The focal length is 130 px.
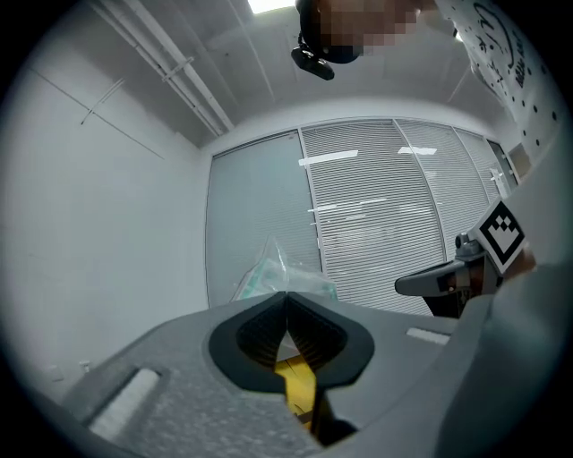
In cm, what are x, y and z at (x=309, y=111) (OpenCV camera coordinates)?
(25.9, -143.1, 136.5)

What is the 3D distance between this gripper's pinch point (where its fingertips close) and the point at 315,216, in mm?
1006

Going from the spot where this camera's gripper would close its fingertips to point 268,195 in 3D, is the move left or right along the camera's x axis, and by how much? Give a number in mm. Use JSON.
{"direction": "left", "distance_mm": 197}

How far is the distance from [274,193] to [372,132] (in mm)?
1264

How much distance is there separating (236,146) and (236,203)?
0.77 metres

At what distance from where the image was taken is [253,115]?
154.5 cm

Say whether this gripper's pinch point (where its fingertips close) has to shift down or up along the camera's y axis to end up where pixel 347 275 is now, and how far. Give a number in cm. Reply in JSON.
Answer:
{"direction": "down", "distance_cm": 32.1}

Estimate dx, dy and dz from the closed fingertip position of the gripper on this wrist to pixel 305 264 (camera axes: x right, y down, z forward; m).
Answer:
(0.128, 0.246, 0.920)

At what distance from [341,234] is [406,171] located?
942 mm

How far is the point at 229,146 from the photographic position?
146.7 centimetres

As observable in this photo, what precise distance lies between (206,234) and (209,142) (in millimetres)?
1375

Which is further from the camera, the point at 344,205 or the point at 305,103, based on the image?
the point at 305,103

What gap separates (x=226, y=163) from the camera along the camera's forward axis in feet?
4.74

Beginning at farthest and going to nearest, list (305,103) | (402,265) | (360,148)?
1. (305,103)
2. (360,148)
3. (402,265)

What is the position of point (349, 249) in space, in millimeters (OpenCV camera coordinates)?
(475, 178, 987)

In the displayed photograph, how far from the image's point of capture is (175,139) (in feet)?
3.92

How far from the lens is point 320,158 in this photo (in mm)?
1200

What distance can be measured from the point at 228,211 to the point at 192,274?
2.443 feet

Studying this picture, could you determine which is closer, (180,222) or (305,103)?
(180,222)

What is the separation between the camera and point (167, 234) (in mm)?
1017

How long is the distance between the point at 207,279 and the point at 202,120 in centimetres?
193.7

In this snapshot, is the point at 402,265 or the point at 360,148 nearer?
the point at 402,265

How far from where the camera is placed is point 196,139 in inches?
61.23

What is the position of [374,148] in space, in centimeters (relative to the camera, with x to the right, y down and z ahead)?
(86.7, -78.0, 111.1)

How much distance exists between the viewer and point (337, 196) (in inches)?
42.91

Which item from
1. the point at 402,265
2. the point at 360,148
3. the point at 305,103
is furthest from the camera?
the point at 305,103

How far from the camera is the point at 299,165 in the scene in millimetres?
1232
